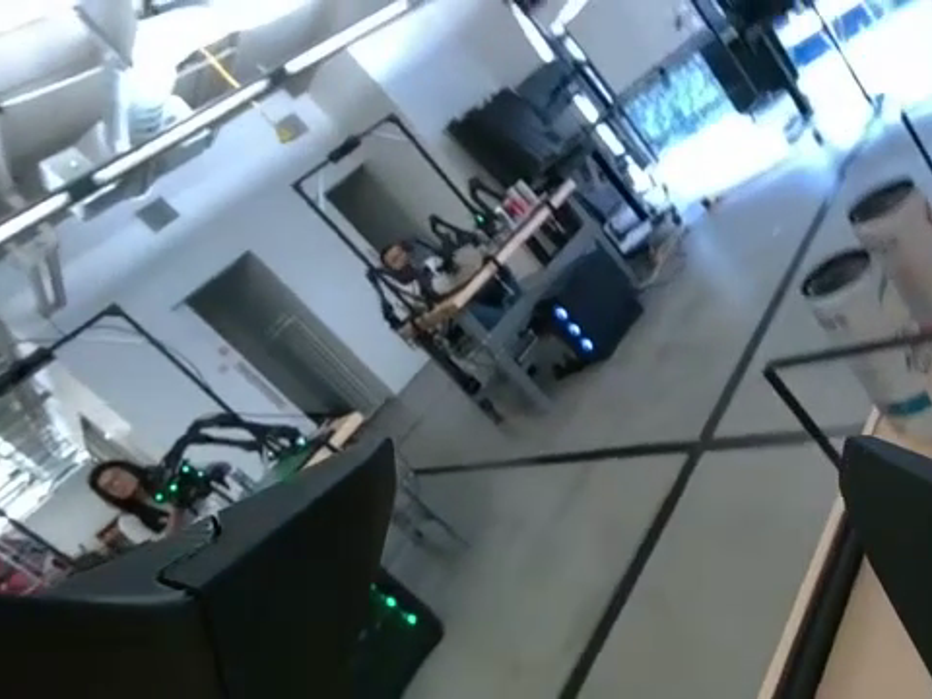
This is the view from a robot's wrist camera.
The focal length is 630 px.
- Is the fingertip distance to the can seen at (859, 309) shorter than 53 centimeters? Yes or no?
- yes
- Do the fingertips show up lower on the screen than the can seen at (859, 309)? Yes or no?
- yes
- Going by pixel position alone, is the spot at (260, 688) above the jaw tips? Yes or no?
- no
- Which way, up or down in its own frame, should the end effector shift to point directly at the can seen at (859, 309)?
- down
